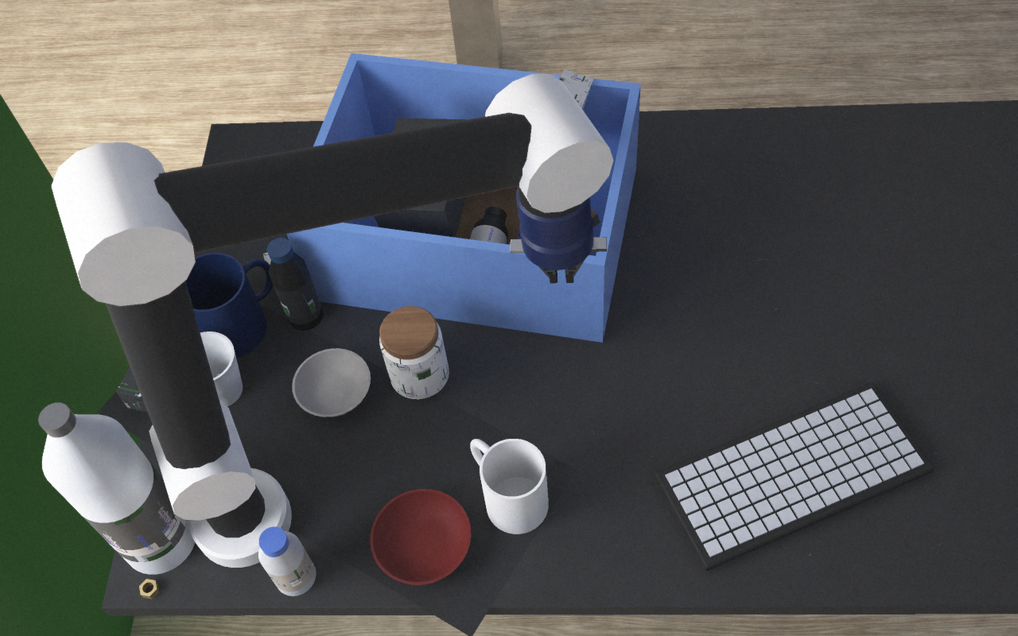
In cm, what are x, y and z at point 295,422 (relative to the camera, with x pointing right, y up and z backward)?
(-27.0, -13.2, -138.4)

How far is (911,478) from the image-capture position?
1.279m

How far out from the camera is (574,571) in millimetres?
1255

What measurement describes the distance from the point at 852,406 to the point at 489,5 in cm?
158.7

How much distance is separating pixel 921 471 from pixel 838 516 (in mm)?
112

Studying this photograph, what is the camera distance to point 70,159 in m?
0.851

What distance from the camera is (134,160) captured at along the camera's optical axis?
0.854 meters

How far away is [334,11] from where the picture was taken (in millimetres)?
3033

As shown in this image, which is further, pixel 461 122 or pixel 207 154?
pixel 207 154

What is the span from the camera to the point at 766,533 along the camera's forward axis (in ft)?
4.106

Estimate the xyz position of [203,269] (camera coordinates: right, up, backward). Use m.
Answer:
(-0.395, 0.062, -1.417)

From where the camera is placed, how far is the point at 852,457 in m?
1.293

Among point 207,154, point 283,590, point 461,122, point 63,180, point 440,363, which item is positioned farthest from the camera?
point 207,154

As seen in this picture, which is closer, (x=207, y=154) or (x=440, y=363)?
(x=440, y=363)

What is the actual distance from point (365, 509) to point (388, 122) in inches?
23.02

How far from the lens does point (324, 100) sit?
2.846 m

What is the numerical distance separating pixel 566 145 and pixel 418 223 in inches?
17.61
